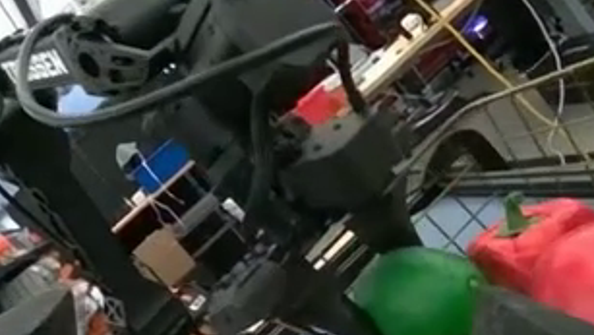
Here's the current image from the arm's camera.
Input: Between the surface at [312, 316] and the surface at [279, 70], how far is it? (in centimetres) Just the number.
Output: 14
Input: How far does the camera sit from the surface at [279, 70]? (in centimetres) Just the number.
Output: 31
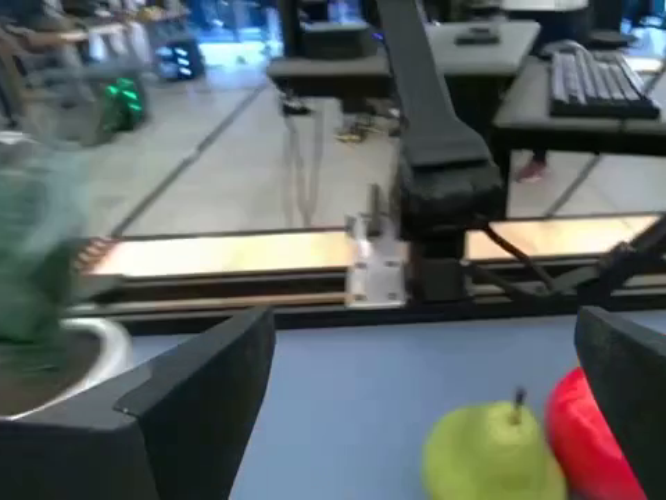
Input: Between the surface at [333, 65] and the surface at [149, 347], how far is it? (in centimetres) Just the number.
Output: 60
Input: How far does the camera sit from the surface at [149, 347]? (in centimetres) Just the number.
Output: 41
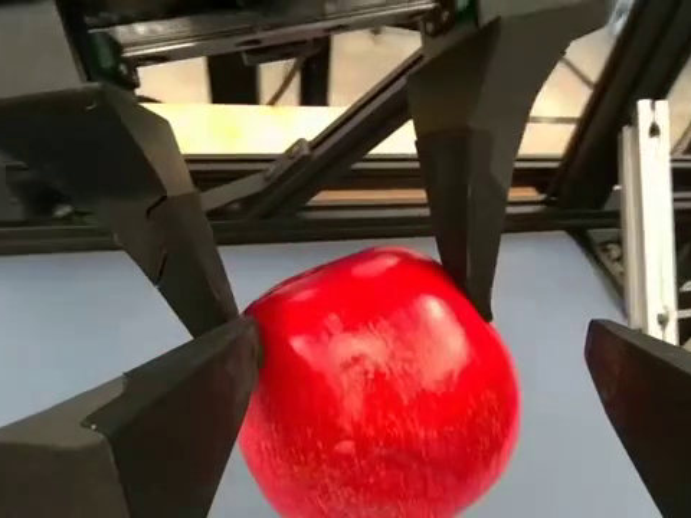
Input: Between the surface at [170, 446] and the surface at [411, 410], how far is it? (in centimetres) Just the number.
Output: 4
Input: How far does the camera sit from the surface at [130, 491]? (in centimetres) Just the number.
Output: 6
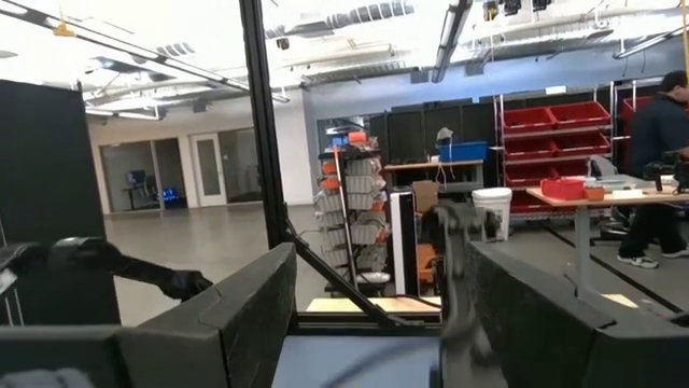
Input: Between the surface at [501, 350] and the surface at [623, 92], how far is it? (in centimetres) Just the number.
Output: 471
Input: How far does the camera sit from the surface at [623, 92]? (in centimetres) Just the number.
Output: 363
